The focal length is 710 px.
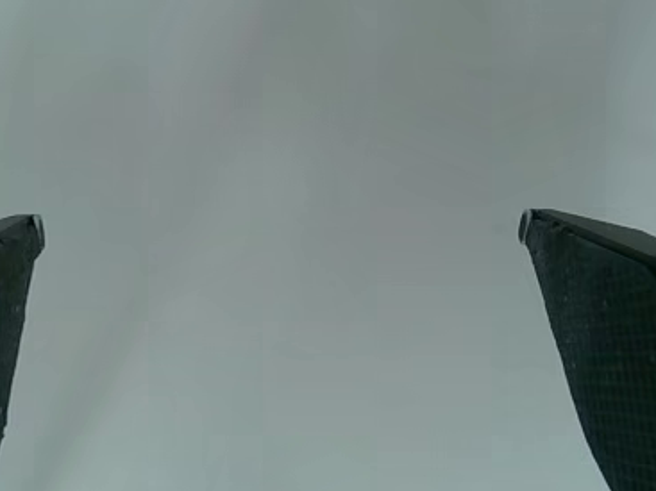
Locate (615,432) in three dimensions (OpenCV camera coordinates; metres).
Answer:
(0.032, 0.021, 0.084)

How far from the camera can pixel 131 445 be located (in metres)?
0.133

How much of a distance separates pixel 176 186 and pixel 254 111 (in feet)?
0.081

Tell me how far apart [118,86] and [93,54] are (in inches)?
0.40

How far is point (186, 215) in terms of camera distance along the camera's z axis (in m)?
0.148

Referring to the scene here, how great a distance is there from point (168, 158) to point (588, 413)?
9.8 cm

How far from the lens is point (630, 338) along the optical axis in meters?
0.081

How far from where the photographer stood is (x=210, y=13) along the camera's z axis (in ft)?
0.523

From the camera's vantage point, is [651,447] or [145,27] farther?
[145,27]

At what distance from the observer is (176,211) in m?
0.148

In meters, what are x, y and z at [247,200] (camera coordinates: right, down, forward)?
(-0.017, -0.010, 0.150)

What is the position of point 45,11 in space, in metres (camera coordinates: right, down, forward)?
(-0.066, -0.055, 0.156)

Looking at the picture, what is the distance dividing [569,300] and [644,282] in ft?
0.057

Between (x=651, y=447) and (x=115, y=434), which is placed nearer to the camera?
(x=651, y=447)

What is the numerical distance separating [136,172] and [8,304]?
0.068 m

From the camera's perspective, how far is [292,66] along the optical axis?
6.24 inches

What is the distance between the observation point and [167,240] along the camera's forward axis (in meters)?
0.146

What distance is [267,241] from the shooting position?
148mm

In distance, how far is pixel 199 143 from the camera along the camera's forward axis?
0.503 feet

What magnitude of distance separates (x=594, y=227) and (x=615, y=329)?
1.6 cm
